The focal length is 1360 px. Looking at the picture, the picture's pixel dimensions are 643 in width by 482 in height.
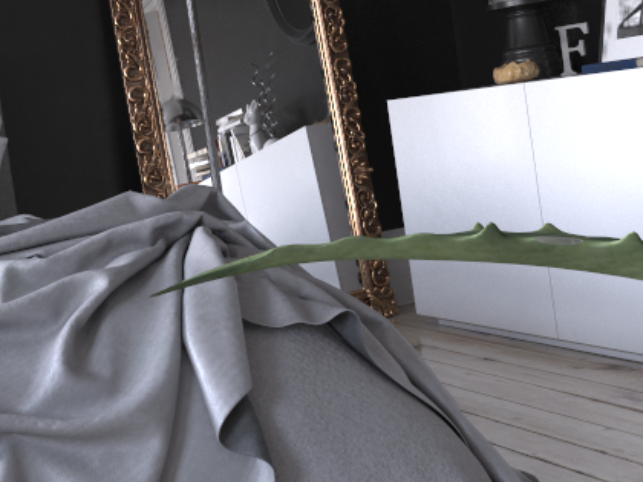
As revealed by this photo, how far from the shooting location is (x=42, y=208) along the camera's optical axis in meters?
5.27

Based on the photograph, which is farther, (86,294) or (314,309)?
(314,309)

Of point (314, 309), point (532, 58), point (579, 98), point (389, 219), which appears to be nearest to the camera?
point (314, 309)

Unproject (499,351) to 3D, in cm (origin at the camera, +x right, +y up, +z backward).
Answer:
(59, -37, -470)

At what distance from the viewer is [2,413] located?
2371mm

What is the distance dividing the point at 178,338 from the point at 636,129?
1.91 m

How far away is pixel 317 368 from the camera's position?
106 inches

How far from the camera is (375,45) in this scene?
5870mm

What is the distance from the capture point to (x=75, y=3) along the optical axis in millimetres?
5295

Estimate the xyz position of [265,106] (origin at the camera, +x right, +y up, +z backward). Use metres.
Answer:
(-0.23, 0.55, -5.52)

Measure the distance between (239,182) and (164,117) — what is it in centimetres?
41

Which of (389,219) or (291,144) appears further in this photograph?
(389,219)

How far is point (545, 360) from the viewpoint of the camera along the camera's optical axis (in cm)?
447

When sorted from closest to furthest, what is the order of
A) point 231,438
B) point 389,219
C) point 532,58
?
point 231,438 < point 532,58 < point 389,219

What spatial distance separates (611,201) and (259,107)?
178cm

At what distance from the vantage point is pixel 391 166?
233 inches

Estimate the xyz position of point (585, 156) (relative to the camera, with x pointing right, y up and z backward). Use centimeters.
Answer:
(79, 26, -424)

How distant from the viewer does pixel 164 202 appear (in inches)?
120

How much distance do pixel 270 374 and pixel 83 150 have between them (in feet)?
9.48

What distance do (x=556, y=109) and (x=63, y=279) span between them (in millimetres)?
2170

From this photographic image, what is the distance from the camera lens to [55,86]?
5.27 m

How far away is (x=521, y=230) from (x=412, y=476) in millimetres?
2124

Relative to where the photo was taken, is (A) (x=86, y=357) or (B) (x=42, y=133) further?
(B) (x=42, y=133)
